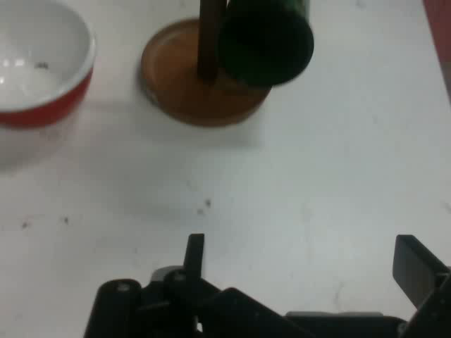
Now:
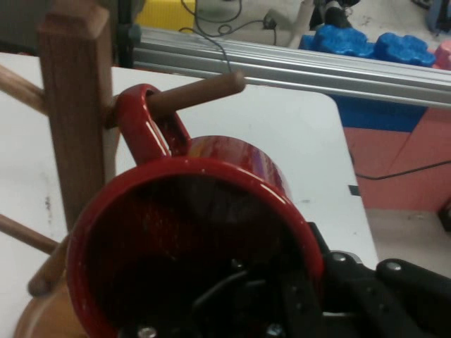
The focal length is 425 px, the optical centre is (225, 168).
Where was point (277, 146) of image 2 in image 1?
out of view
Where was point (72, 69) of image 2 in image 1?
out of view
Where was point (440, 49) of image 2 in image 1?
out of view
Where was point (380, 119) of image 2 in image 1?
out of view
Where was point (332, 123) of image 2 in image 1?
out of view
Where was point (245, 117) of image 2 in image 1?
out of view
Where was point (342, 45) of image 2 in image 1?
out of view
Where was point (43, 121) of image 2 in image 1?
out of view
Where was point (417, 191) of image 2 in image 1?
out of view
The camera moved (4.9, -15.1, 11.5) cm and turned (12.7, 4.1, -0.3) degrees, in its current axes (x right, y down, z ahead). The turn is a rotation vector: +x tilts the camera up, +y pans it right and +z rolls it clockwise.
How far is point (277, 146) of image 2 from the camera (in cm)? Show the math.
Match in image 1: out of view, so can't triangulate
Depth ≈ 60.6 cm
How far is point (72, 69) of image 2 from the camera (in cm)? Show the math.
Match in image 1: out of view, so can't triangulate
Depth ≈ 19.2 cm
